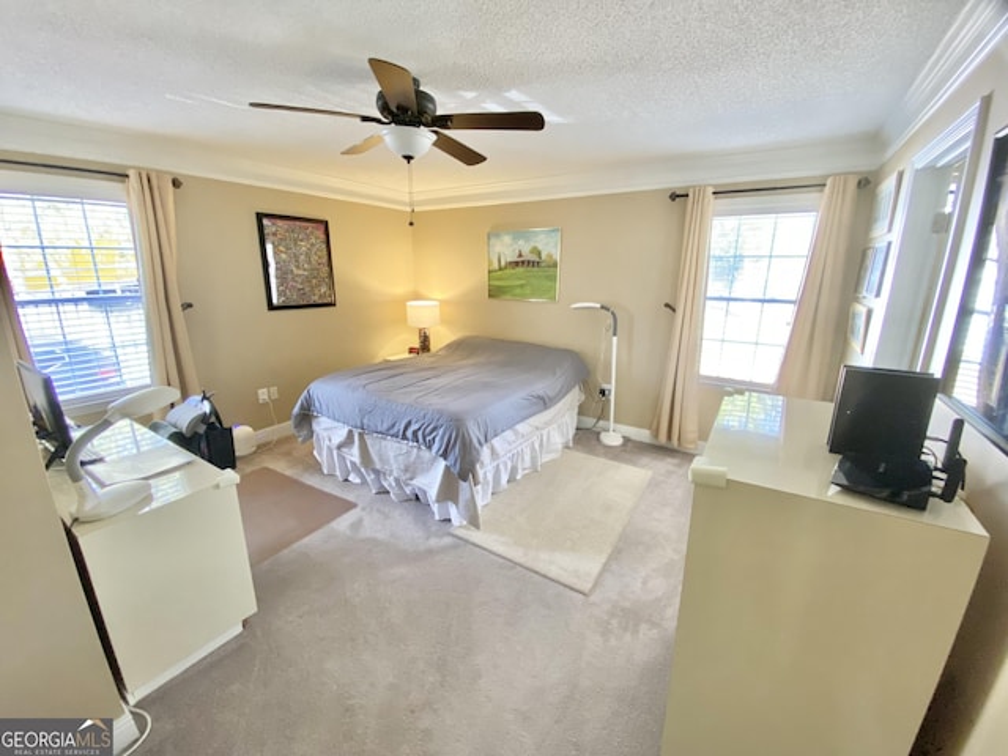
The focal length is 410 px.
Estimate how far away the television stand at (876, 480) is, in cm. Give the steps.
Endpoints: (836, 464), (931, 488)
Physical span ~ 21.5 cm
Span in the image = sqrt((931 - 836)**2 + (488 - 464)**2) = 98 px
Depth = focal length * physical span / span in the image = 410 * 21.5 / 98 = 89.9 cm
